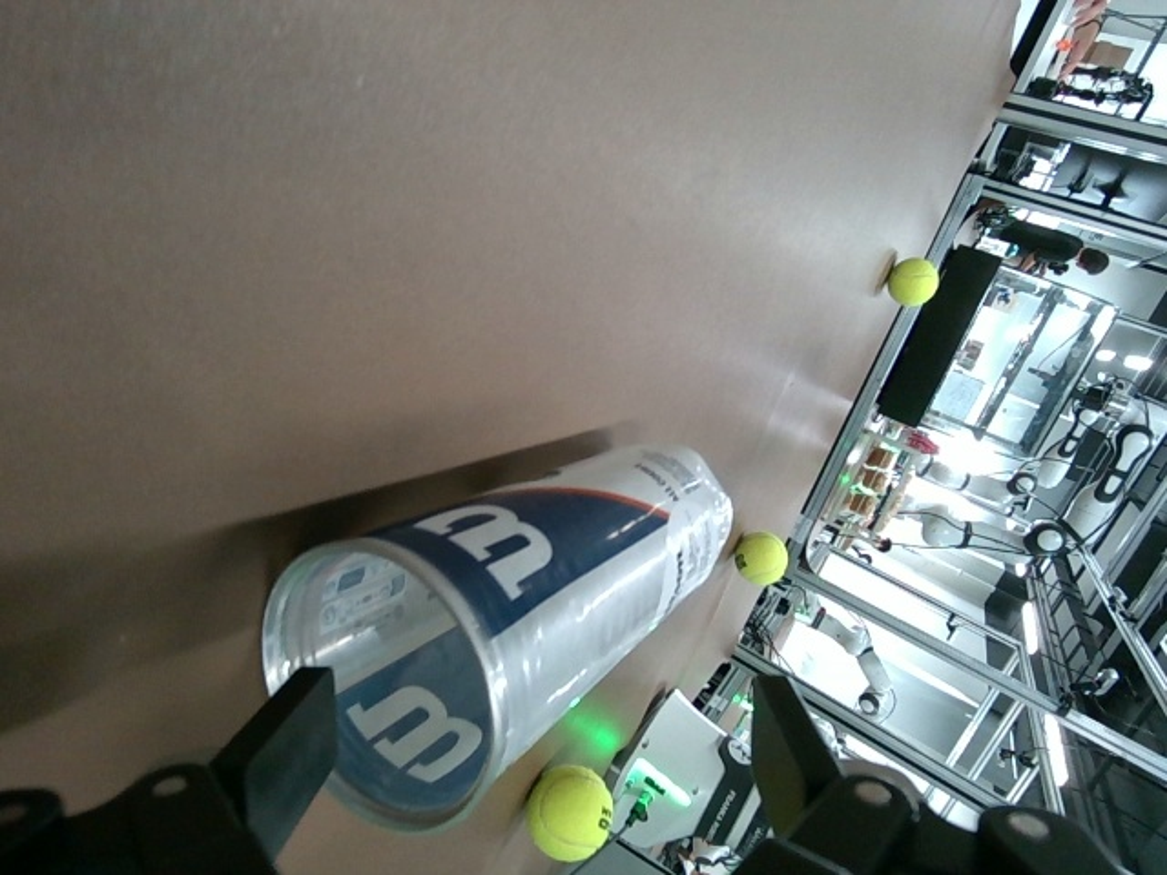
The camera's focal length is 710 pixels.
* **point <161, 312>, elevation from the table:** 0 inches.
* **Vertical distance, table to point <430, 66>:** 0 inches.
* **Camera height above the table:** 5 inches.
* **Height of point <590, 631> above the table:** 3 inches.
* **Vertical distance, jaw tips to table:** 3 inches.
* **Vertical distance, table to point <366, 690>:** 1 inch.
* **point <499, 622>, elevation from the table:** 2 inches.
